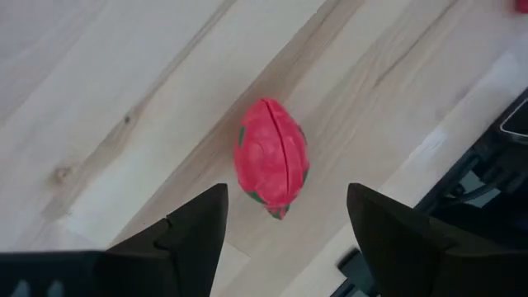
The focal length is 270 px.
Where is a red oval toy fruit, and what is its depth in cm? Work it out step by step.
Pixel: (272, 165)
Endpoints: (243, 189), (298, 125)
Size in the image = √((298 - 243)² + (189 - 125)²) = 84 px
Physical size ≈ 4.9 cm
Depth = focal length · physical size / size in the image = 270 · 4.9 / 84 = 15.8 cm
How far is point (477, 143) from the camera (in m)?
0.238
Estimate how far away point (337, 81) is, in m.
0.196
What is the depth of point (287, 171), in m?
0.145
